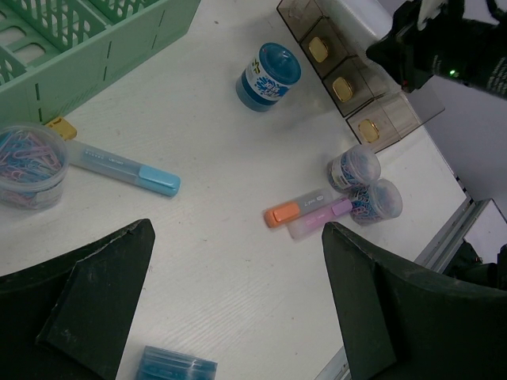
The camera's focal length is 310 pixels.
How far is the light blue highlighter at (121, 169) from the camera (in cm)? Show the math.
Actual size ≈ 2.2 cm
Opposite edges: (118, 179), (125, 158)
Size in the image = √((125 - 118)² + (179 - 158)²) = 22 px
Depth = focal length · actual size / size in the image = 310 · 2.2 / 22 = 31.0 cm
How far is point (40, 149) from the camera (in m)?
0.257
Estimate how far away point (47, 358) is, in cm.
7.5
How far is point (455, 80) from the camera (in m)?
0.316
